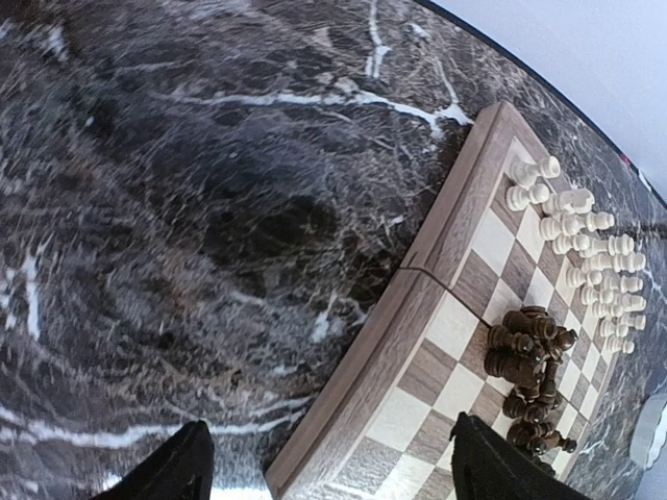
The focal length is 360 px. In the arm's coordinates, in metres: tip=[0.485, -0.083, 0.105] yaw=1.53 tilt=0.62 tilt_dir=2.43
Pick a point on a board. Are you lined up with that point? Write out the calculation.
Board: at (371, 440)
Going straight down, the gripper lands at: (262, 368)
Error right in the image ≈ 0.050 m
Error up in the image ≈ -0.040 m
Image right, in the arm's axes = (cos(yaw), sin(yaw)) = (cos(1.53), sin(1.53)) = (0.041, 0.999)
Image up, in the arm's axes = (-sin(yaw), cos(yaw)) = (-0.999, 0.041)
Move = error right * image right + error up * image up = 0.050 * (0.041, 0.999) + (-0.040) * (-0.999, 0.041) = (0.042, 0.048) m
Target = tip + move = (0.485, -0.083) + (0.042, 0.048) = (0.527, -0.035) m
Distance to move = sqrt(0.042^2 + 0.048^2) = 0.064 m
Lined up (within 0.02 m)? 0.064 >= 0.02, so no
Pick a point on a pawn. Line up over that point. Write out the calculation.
Pawn: at (524, 172)
Going straight down, the gripper lands at: (262, 368)
Error right in the image ≈ 0.156 m
Error up in the image ≈ 0.106 m
Image right, in the arm's axes = (cos(yaw), sin(yaw)) = (cos(1.53), sin(1.53)) = (0.041, 0.999)
Image up, in the arm's axes = (-sin(yaw), cos(yaw)) = (-0.999, 0.041)
Move = error right * image right + error up * image up = 0.156 * (0.041, 0.999) + 0.106 * (-0.999, 0.041) = (-0.099, 0.160) m
Target = tip + move = (0.485, -0.083) + (-0.099, 0.160) = (0.386, 0.077) m
Distance to move = sqrt((-0.099)^2 + 0.160^2) = 0.188 m
Lined up to begin with (within 0.02 m)? 0.188 >= 0.02, so no
